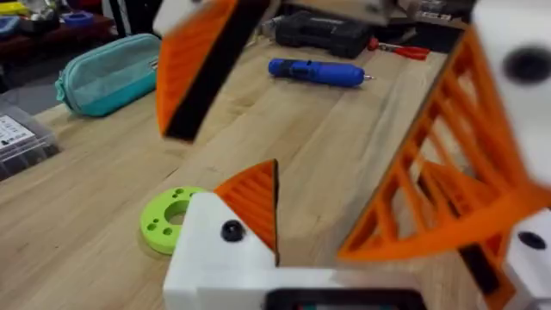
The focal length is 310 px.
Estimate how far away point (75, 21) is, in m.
1.340
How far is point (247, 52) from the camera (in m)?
0.826
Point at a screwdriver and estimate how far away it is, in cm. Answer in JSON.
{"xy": [318, 71], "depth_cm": 65.7}
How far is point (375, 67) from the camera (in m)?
0.765
